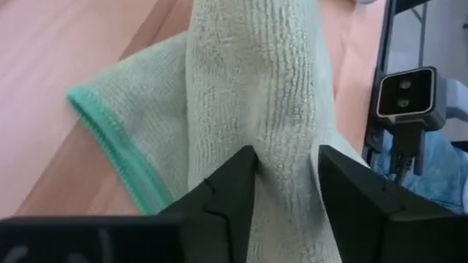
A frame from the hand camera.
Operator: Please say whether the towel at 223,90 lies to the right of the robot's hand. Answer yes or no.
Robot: No
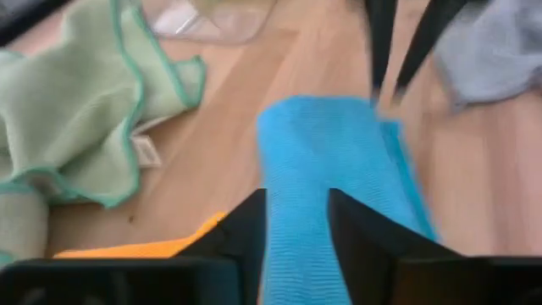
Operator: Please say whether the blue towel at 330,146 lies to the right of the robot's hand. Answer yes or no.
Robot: Yes
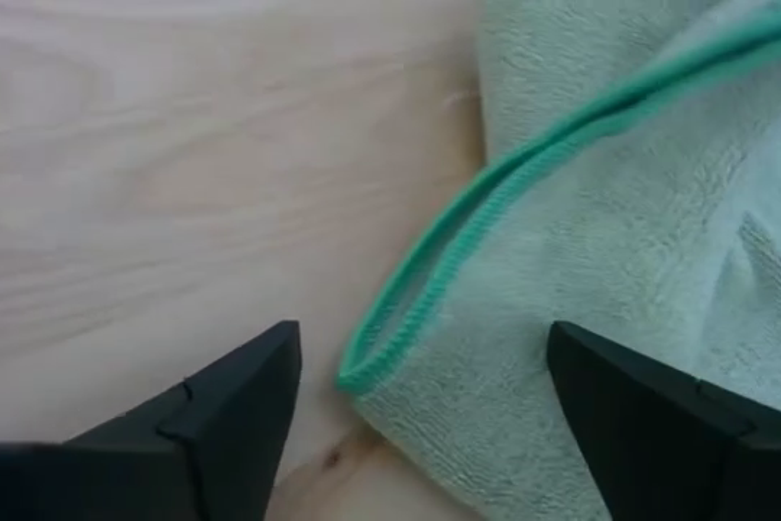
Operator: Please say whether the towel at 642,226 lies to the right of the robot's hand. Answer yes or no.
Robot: Yes
